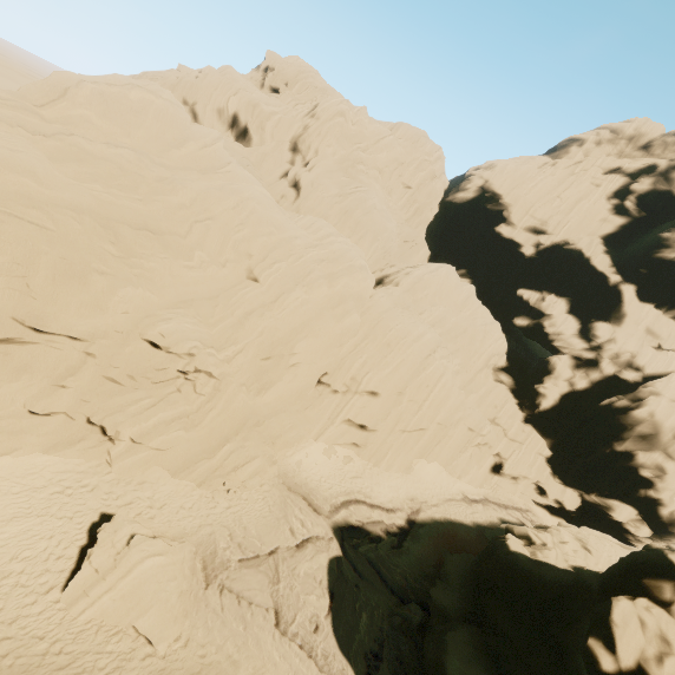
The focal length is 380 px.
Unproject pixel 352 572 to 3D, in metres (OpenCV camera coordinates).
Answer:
(0.74, 11.99, 19.22)

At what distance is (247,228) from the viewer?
23.7m

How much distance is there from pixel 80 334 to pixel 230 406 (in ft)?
26.9

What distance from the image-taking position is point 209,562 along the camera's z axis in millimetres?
16117

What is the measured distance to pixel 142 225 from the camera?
1949cm

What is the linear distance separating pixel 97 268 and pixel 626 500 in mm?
43523

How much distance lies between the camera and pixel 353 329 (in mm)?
25840

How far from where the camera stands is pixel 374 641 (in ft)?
54.7

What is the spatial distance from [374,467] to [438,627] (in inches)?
445

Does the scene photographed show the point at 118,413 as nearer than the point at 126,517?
No

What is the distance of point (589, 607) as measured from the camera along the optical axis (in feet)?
47.8

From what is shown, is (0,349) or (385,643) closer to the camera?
(0,349)

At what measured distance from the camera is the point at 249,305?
22283 millimetres

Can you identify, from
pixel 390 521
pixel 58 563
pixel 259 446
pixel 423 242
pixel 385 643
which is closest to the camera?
pixel 58 563

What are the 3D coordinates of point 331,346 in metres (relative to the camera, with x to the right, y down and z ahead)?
(-0.45, 0.59, 25.21)

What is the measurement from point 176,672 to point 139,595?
2695 mm

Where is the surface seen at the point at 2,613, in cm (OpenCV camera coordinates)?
(-1060, 873, 1173)

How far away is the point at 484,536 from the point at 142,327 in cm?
2598

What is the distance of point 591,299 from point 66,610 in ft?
147

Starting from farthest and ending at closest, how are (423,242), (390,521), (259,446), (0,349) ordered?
(423,242)
(390,521)
(259,446)
(0,349)

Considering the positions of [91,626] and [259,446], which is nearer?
[91,626]

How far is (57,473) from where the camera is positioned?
53.0 ft

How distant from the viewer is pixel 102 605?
12.7 metres
